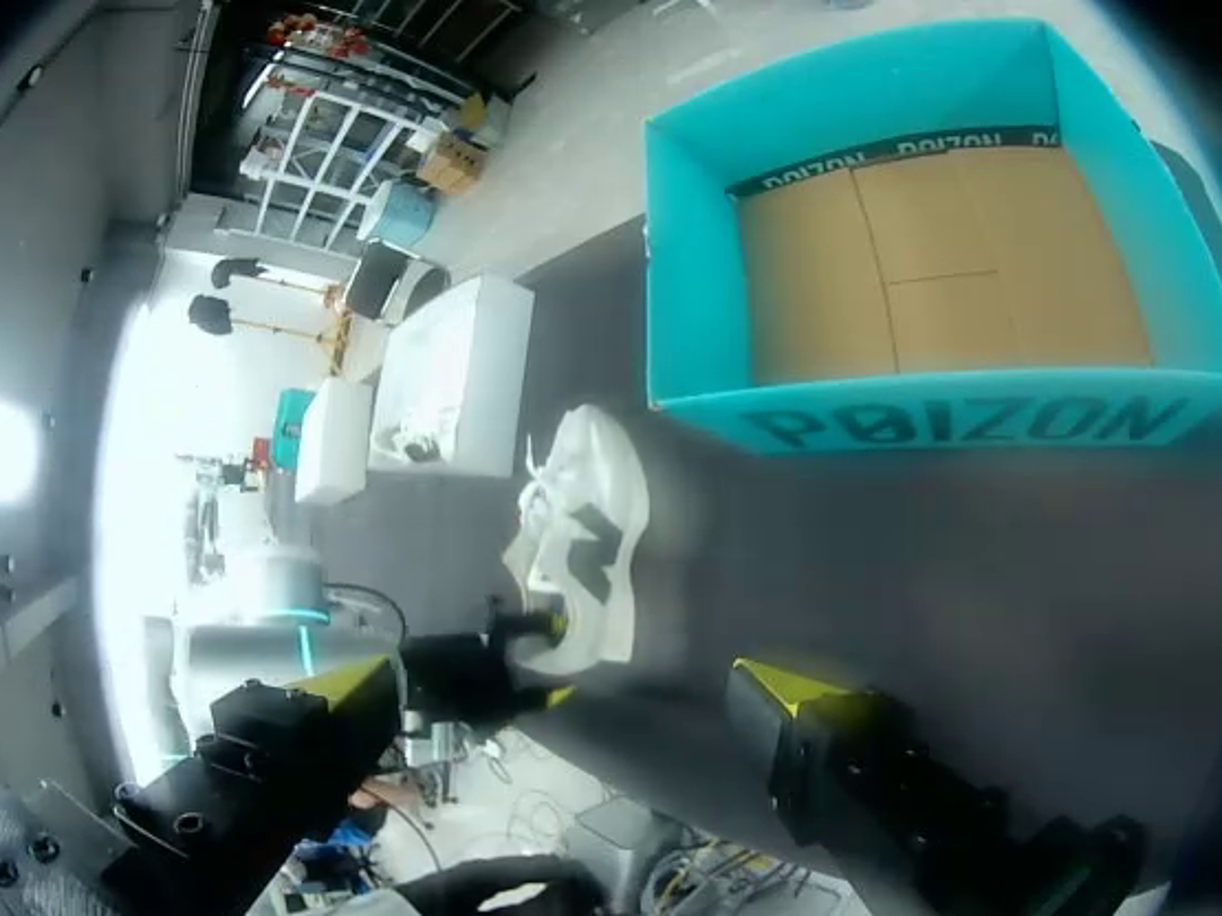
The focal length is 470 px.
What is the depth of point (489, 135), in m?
2.52
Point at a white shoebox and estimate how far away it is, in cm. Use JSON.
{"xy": [487, 340], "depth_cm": 62.1}
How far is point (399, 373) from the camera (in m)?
0.84
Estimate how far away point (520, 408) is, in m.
0.67
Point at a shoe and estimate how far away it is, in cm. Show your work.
Position in the image: (586, 505)
Edge pixels: (558, 675), (591, 406)
Span in pixels = sqrt((591 - 558)^2 + (675 - 406)^2) = 271 px
Physical span: about 28.3 cm
Depth = focal length * physical span / span in pixels = 470 * 28.3 / 271 = 49.1 cm
